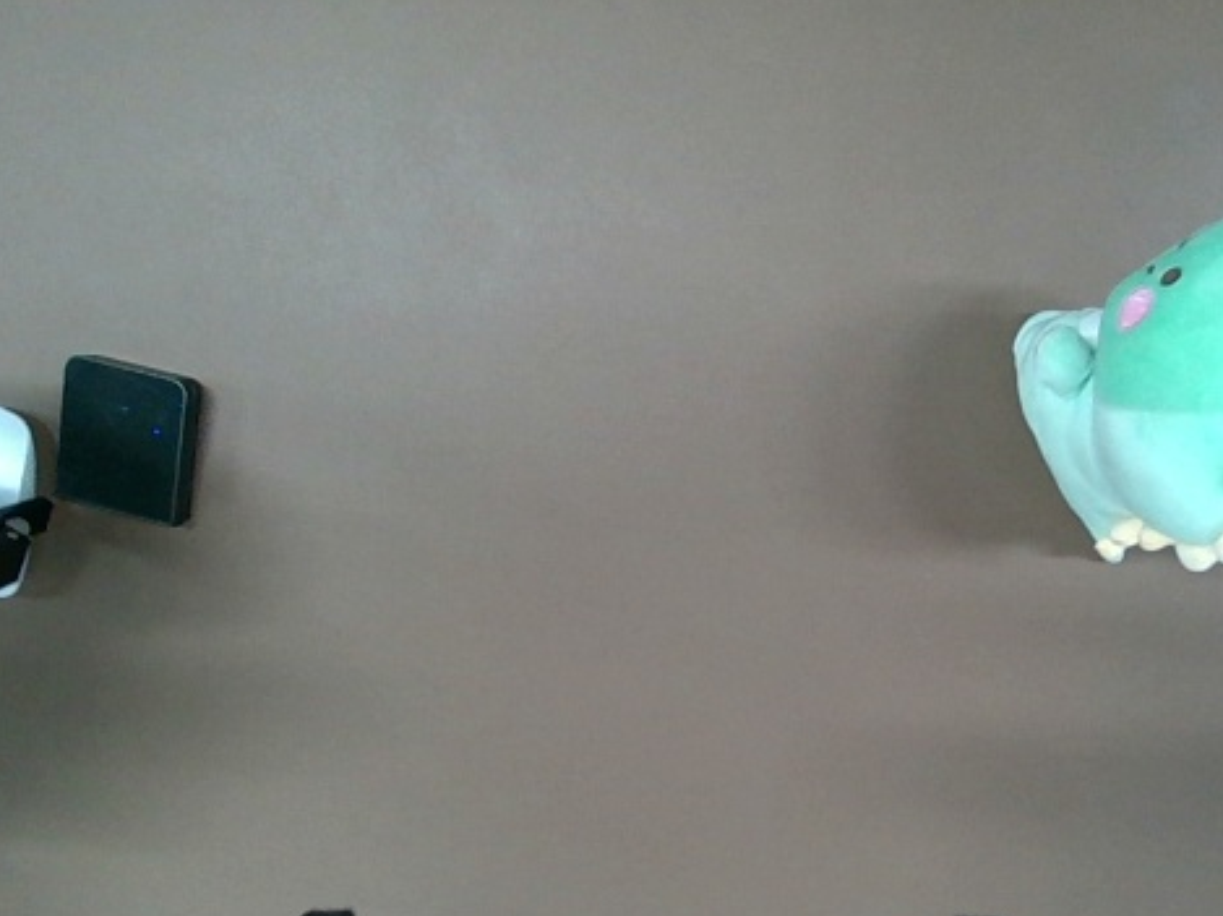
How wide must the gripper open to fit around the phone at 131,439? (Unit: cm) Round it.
Around 8 cm, I'd say.
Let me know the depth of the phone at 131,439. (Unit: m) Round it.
Its depth is about 0.57 m.
